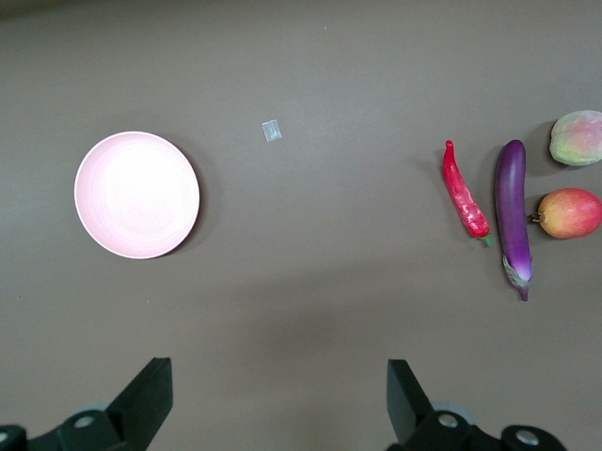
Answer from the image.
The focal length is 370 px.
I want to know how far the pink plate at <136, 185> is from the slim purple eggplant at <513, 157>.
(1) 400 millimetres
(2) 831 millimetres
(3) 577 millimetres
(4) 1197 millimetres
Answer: 3
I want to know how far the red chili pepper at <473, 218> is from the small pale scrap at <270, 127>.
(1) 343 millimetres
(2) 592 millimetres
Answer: 1
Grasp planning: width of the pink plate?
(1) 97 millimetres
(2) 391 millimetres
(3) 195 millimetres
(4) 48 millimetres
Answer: 3
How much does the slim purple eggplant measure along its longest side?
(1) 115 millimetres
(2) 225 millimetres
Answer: 2
